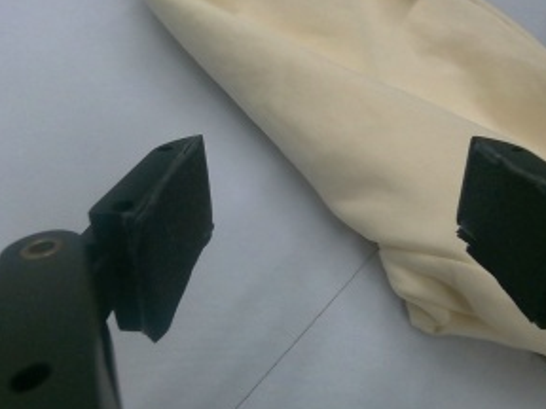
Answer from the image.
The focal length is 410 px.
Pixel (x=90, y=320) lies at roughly 0.060 metres from the camera.
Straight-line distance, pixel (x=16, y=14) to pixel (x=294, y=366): 0.221 metres.
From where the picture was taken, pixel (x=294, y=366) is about 0.151 metres away.
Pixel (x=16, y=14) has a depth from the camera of 0.219 metres.
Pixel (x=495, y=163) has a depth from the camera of 0.089 metres.
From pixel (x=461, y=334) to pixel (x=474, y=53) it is 0.145 metres.
